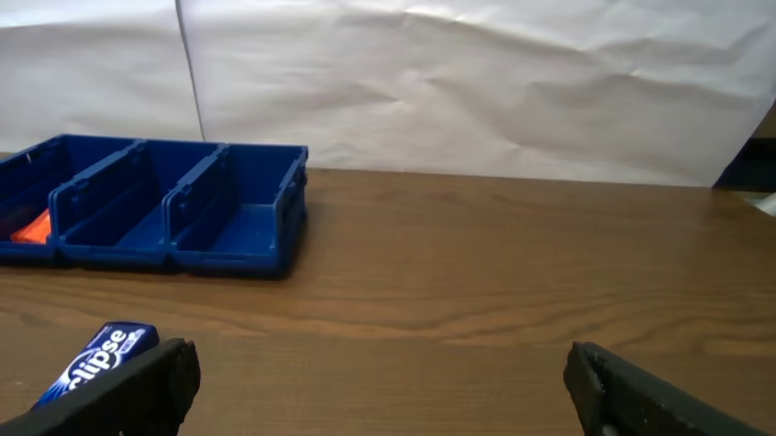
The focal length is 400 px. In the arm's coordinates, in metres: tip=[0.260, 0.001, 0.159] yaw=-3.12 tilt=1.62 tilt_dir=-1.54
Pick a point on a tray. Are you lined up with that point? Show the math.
Tray: at (243, 236)
Where the gripper would land, going straight down: below the picture
Error right in the picture ≈ -0.170 m
Error up in the picture ≈ 0.278 m
Picture right, in the arm's axes = (cos(yaw), sin(yaw)) = (cos(-3.12), sin(-3.12)) = (-1.000, -0.022)
Picture up, in the arm's axes = (-sin(yaw), cos(yaw)) = (0.022, -1.000)
Move = error right × picture right + error up × picture up = -0.170 × (-1.000, -0.022) + 0.278 × (0.022, -1.000) = (0.176, -0.274) m
New position = tip + move = (0.260, 0.001) + (0.176, -0.274) = (0.436, -0.273) m
Length of the move = √(0.176² + (-0.274)²) = 0.326 m
Lined up (within 0.02 m)? 0.326 ≥ 0.02, so no
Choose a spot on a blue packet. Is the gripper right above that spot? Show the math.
Blue packet: at (100, 359)
Where the gripper would land, going straight down: below the picture
Error right in the picture ≈ -0.188 m
Error up in the picture ≈ 0.089 m
Picture right, in the arm's axes = (cos(yaw), sin(yaw)) = (cos(-3.12), sin(-3.12)) = (-1.000, -0.022)
Picture up, in the arm's axes = (-sin(yaw), cos(yaw)) = (0.022, -1.000)
Move = error right × picture right + error up × picture up = -0.188 × (-1.000, -0.022) + 0.089 × (0.022, -1.000) = (0.190, -0.085) m
New position = tip + move = (0.260, 0.001) + (0.190, -0.085) = (0.450, -0.084) m
Length of the move = √(0.190² + (-0.085)²) = 0.208 m
Lined up (within 0.02 m)? 0.208 ≥ 0.02, so no
